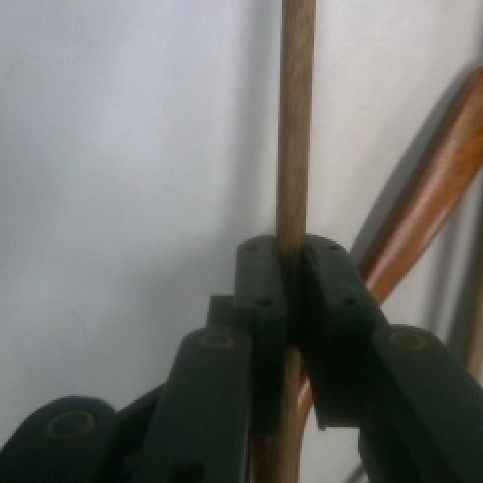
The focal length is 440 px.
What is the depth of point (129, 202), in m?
0.107
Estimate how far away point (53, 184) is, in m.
0.102
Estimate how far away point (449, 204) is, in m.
0.117
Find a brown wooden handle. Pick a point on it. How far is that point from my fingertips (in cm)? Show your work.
Where the fingertips would meet: at (283, 267), depth ≈ 11.2 cm
Brown wooden handle: at (455, 157), depth ≈ 11.5 cm
Ahead = object depth − fingertip depth = 11.5 − 11.2 = 0.3 cm
Right of the fingertips ≈ 4.6 cm
Down from the fingertips ≈ -2.9 cm
Straight-line distance = √(ahead² + right² + down²) = √(0.3² + 4.6² + (-2.9)²) = 5.4 cm
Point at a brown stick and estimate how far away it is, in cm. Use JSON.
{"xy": [274, 447], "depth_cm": 9.3}
